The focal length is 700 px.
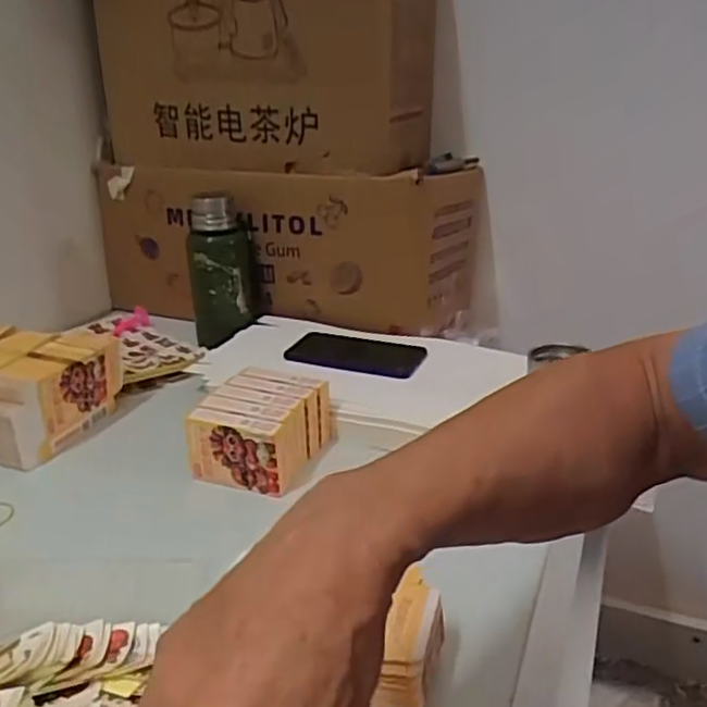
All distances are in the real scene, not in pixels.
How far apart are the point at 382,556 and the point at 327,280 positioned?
2.657 feet

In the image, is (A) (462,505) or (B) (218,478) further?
(B) (218,478)

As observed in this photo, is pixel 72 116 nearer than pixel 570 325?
Yes

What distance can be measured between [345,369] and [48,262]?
1.932 feet

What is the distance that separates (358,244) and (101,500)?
545mm

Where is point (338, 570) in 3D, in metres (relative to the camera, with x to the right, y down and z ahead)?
(-0.006, 0.082, 0.265)

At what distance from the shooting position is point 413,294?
4.089 feet

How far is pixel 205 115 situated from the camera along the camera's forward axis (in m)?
1.002

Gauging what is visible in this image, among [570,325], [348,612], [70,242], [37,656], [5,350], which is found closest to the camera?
[348,612]

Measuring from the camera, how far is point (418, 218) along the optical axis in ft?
3.359

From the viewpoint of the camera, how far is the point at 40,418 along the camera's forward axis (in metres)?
0.679

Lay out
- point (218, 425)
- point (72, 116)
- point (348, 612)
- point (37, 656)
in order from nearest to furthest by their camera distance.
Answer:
point (348, 612) → point (37, 656) → point (218, 425) → point (72, 116)

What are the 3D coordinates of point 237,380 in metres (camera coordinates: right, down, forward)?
(-0.115, 0.026, 0.694)

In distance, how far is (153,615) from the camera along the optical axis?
465 millimetres

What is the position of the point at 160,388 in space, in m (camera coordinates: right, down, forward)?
(-0.233, 0.043, 0.842)

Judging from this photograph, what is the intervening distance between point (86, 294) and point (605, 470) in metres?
0.992

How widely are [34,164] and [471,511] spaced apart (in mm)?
936

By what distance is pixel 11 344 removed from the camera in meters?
0.747

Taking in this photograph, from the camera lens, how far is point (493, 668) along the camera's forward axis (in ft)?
1.467

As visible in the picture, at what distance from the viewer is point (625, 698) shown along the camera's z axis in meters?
1.220

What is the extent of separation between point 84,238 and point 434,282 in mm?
547

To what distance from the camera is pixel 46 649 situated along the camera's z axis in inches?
17.45

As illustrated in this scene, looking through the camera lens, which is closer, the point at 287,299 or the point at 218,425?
the point at 218,425
